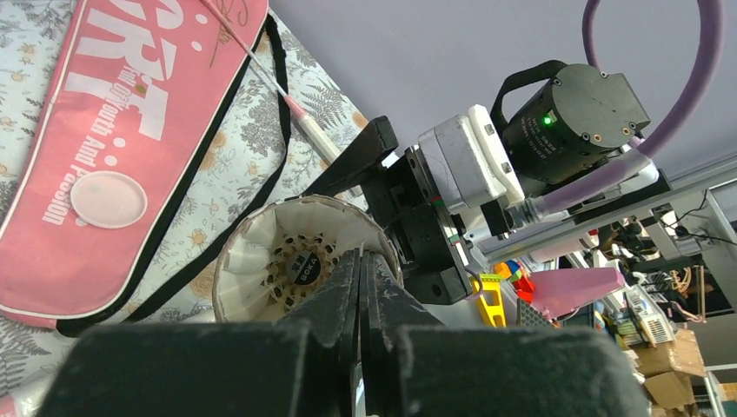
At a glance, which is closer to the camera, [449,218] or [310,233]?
[310,233]

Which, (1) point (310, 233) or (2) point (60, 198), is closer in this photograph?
(1) point (310, 233)

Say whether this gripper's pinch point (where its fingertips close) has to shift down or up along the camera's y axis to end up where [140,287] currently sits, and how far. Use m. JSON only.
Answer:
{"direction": "down", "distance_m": 0.060}

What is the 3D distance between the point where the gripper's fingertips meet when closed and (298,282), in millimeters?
36

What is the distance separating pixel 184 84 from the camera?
509 mm

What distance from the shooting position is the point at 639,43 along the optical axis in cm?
56.1

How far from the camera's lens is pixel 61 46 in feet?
1.402

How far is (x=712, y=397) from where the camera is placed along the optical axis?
2.711 meters

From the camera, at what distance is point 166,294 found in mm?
396

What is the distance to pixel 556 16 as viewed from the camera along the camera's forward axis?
1.928 feet

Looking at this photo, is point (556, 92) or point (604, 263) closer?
point (556, 92)

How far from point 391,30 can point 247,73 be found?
0.919ft

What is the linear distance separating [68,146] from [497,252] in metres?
0.799

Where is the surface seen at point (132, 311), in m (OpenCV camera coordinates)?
(-0.238, 0.099, 0.370)

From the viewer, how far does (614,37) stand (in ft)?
1.865

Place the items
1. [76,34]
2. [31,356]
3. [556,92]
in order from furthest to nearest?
[76,34] → [31,356] → [556,92]

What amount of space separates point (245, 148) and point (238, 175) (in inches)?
1.97

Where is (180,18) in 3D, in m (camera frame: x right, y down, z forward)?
(-0.283, -0.288, 0.550)

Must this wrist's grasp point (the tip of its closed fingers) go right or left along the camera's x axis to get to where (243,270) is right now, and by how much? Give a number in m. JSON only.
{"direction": "left", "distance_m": 0.050}

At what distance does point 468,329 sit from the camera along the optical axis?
33mm

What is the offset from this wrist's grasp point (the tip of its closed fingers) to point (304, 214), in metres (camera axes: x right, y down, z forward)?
(-0.025, -0.018, 0.007)

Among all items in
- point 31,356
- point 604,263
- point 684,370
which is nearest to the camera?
point 31,356

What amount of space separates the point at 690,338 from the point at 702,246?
9.223 ft

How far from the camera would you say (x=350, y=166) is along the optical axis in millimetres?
246

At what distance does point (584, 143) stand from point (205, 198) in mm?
425

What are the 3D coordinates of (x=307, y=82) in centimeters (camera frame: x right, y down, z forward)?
(-12.0, -24.6, 70.8)

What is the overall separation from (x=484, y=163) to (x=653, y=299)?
12.114ft
